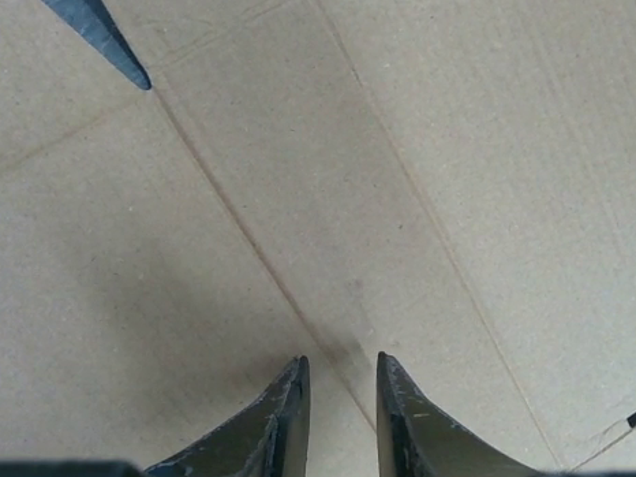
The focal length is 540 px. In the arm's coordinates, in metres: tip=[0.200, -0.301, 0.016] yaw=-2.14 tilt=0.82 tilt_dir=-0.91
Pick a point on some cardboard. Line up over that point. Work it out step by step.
Cardboard: pixel (431, 171)
Spot straight below the gripper: (332, 367)
Error right in the image ≈ 0.029 m
Error up in the image ≈ 0.057 m
Image right, in the arm's axes = (cos(yaw), sin(yaw)) = (cos(-2.14), sin(-2.14)) = (-0.539, -0.842)
Image up, in the arm's axes = (-sin(yaw), cos(yaw)) = (0.842, -0.539)
Move = error right × image right + error up × image up = 0.029 × (-0.539, -0.842) + 0.057 × (0.842, -0.539) = (0.032, -0.055) m
Target = tip + move = (0.200, -0.301) + (0.032, -0.055) = (0.232, -0.356) m
Distance to move = √(0.032² + (-0.055)²) = 0.064 m
Lined up to begin with (within 0.02 m)? 0.064 ≥ 0.02, so no
